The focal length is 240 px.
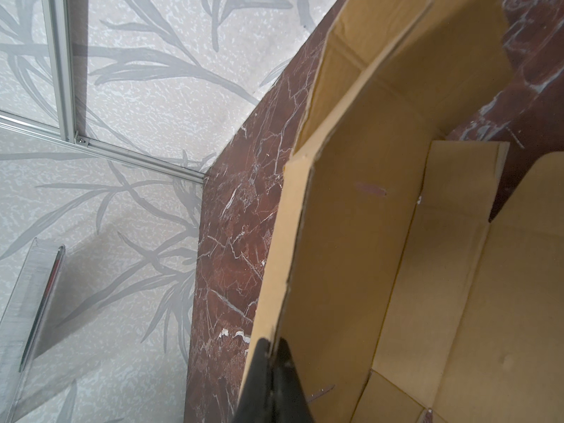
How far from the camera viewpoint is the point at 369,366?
0.198 metres

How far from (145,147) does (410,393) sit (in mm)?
835

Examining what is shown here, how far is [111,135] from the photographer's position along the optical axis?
0.684m

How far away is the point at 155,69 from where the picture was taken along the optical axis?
521mm

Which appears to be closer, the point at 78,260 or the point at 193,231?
the point at 78,260

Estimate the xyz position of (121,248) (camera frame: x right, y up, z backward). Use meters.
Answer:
(-0.475, -0.103, -0.675)

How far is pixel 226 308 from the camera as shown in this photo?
50.4 cm

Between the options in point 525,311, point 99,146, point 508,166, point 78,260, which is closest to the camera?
point 525,311

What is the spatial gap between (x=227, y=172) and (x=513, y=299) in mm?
593

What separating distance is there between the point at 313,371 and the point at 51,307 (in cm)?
71.8

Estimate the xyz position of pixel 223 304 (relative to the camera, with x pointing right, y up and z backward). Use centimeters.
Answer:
(-13.1, -19.2, -51.9)

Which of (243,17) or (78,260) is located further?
(78,260)

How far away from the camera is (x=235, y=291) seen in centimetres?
48.5

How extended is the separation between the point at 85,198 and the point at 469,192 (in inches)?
33.50

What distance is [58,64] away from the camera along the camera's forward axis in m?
0.459

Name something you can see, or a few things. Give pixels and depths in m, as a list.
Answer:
- paper box [488, 293]: 0.170 m

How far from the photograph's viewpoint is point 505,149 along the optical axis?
0.172m

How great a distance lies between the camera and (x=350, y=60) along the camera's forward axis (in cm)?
11.8
